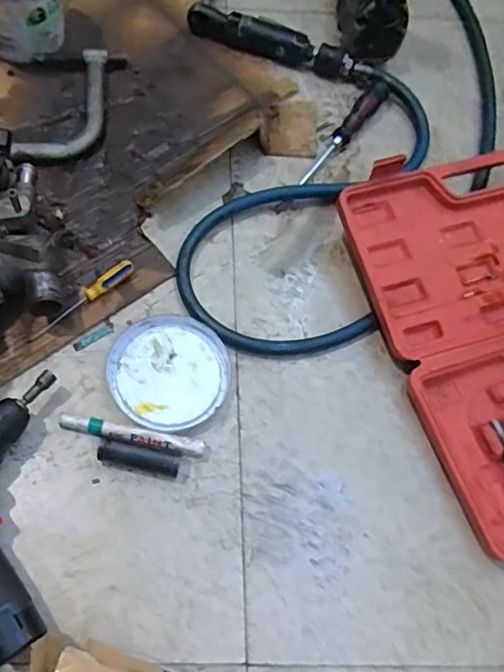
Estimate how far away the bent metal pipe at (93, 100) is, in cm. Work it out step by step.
Edge pixels: (106, 50), (19, 162)
Real size across the view: about 16.9 cm
Size in the image = sqrt((106 - 19)^2 + (162 - 50)^2) = 142 px
Focal length: about 540 px
Depth = focal length * real size / size in the image = 540 * 16.9 / 142 = 64.3 cm
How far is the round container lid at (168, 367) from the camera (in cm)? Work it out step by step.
Edge pixels: (105, 374), (231, 374)
Real size across the view: about 12.8 cm
Size in the image = 231 - 105 = 126 px
Depth = focal length * real size / size in the image = 540 * 12.8 / 126 = 54.9 cm
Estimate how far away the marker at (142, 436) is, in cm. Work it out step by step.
Edge pixels: (57, 420), (207, 451)
Real size across the view: about 14.7 cm
Size in the image = sqrt((207 - 57)^2 + (451 - 420)^2) = 153 px
Depth = focal length * real size / size in the image = 540 * 14.7 / 153 = 51.9 cm
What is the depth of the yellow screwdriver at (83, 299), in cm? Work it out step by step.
Edge pixels: (42, 330), (133, 263)
Real size across the view: about 11.7 cm
Size in the image = sqrt((133 - 42)^2 + (330 - 263)^2) = 113 px
Depth = focal length * real size / size in the image = 540 * 11.7 / 113 = 55.9 cm
